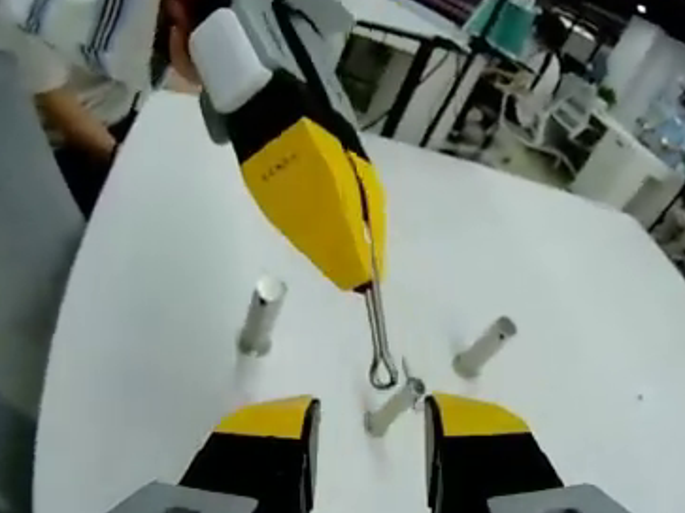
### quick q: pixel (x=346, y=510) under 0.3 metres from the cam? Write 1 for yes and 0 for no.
1

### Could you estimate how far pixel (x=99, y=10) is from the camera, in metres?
0.144 metres.

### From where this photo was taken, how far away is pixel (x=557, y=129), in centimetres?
335.3 centimetres.

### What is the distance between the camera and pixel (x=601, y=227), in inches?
28.6 inches.

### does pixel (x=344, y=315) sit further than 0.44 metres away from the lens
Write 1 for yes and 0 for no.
0

